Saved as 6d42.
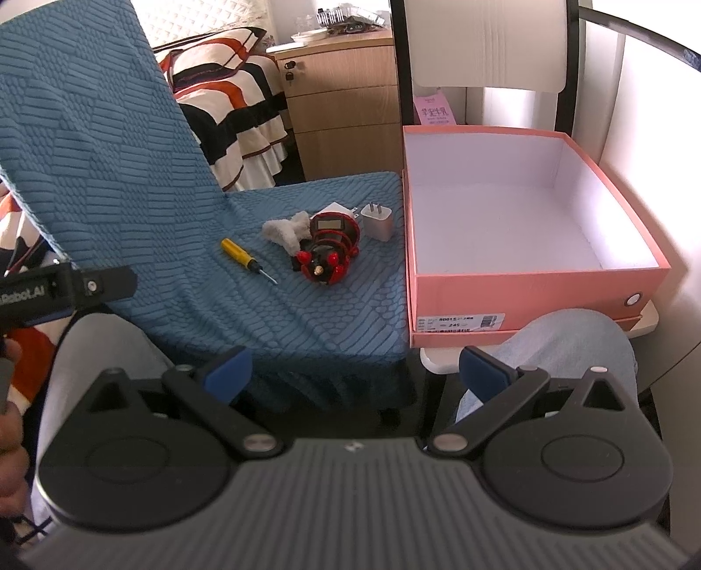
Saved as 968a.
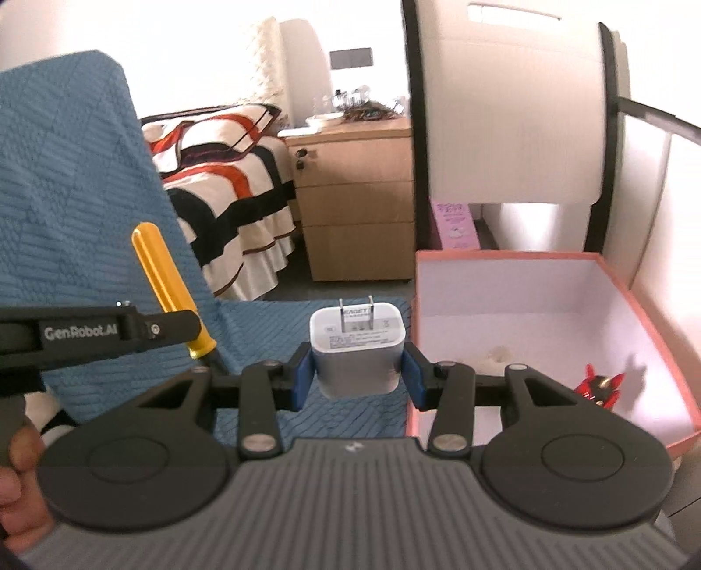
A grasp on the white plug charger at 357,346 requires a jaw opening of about three centimetres.
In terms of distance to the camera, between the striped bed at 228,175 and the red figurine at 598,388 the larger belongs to the striped bed.
